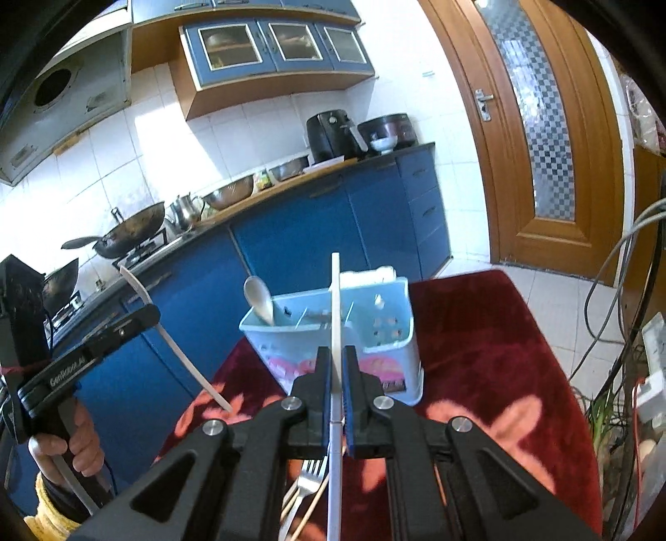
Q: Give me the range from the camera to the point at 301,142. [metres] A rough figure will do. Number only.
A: 1.31
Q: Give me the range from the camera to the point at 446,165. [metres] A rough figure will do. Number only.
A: 1.29
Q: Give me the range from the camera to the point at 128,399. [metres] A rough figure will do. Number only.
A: 0.53
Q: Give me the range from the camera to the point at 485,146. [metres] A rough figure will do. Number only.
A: 1.04
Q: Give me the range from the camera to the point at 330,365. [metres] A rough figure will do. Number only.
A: 0.11
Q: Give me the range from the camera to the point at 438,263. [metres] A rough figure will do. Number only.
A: 1.53
